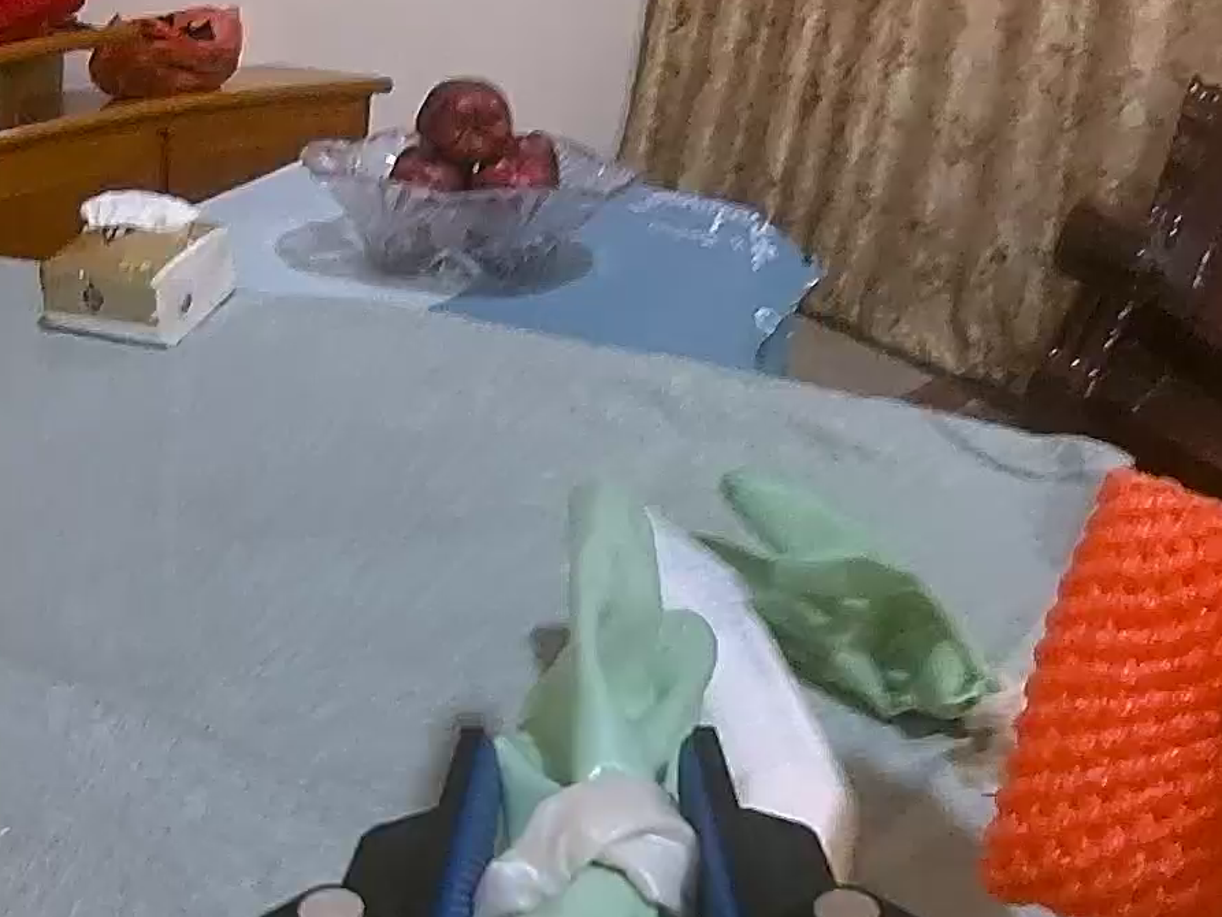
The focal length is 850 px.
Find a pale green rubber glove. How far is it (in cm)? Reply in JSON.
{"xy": [851, 620], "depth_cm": 29.5}
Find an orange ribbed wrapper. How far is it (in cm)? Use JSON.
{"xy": [1132, 812], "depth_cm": 14.0}
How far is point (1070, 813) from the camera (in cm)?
14.6
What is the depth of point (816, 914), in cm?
7.5
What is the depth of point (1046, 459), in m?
0.45
